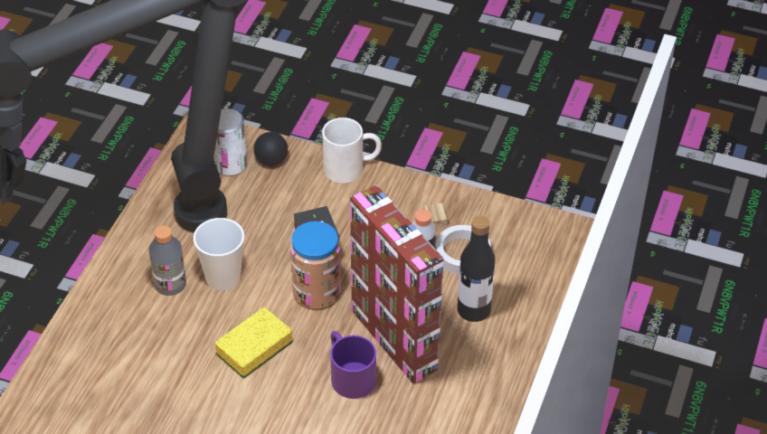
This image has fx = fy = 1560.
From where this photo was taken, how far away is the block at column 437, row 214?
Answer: 290 cm
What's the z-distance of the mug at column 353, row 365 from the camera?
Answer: 268 cm
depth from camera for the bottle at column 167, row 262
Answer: 273 cm
